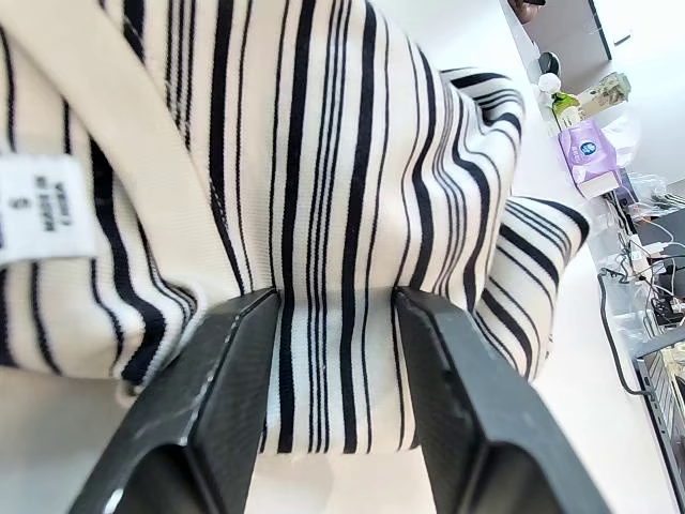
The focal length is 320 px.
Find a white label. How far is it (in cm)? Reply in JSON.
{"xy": [39, 208], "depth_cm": 6.1}
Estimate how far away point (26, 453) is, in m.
0.063
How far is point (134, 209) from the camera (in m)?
0.074
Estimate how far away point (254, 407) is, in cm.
7.9
